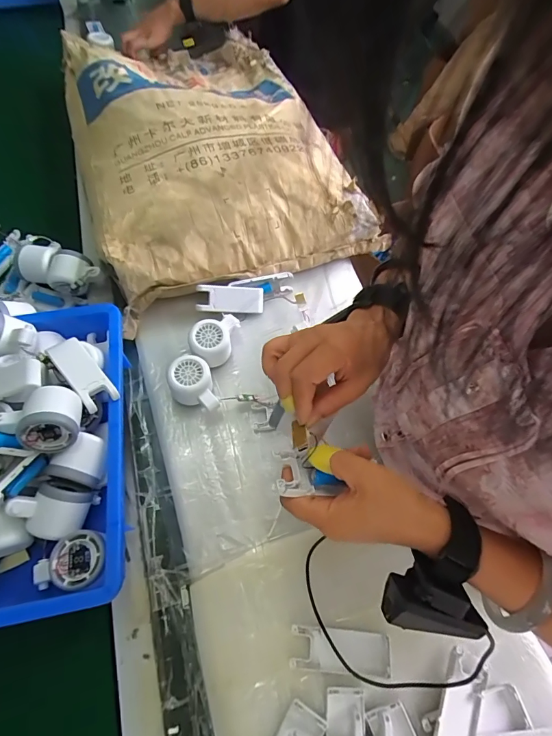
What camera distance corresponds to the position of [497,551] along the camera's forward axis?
0.970 ft

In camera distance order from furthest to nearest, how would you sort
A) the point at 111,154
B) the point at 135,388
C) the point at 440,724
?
the point at 111,154 → the point at 135,388 → the point at 440,724

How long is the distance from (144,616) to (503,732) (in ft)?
1.253

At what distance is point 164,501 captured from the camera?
1.611 feet

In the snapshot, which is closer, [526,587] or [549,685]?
[526,587]

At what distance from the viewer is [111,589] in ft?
1.261

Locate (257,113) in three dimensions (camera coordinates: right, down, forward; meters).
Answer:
(-0.032, -0.446, 0.680)

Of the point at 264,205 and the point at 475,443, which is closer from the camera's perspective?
the point at 475,443

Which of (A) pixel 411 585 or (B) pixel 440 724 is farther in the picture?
(B) pixel 440 724

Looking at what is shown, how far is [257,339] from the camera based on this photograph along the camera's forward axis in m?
0.601

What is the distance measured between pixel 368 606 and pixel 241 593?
0.143 metres

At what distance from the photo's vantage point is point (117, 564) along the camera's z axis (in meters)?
0.398

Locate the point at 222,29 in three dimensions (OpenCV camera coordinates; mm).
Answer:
(-127, -797, 912)

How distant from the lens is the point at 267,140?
0.635 meters

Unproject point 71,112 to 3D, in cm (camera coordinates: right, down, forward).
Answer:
(-36.0, -44.9, 68.3)

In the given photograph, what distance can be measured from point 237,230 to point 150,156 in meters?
0.190

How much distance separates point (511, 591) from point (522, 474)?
0.331 feet

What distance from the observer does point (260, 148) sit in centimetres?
61.8

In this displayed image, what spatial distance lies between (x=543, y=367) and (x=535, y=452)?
2.10 inches

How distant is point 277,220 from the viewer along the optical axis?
596 mm

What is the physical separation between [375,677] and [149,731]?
0.232 m

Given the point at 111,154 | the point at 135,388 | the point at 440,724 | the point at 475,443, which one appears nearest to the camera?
the point at 475,443

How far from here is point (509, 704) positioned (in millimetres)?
393
